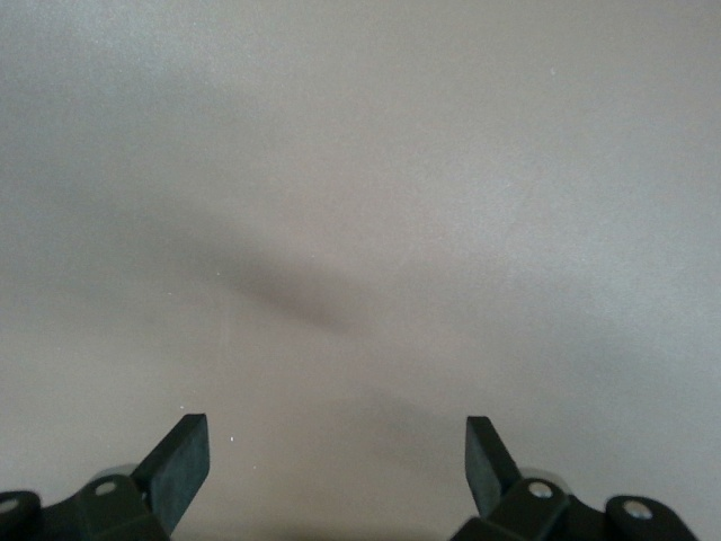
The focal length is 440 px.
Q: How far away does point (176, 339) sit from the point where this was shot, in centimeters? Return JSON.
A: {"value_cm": 25.0}
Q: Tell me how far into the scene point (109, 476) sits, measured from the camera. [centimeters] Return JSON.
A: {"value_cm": 11.3}
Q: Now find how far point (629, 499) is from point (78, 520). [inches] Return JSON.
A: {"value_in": 5.0}
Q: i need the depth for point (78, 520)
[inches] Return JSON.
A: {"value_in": 3.9}
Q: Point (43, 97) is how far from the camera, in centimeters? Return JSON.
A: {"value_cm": 21.7}
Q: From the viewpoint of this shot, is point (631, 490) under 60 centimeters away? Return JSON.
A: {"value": true}
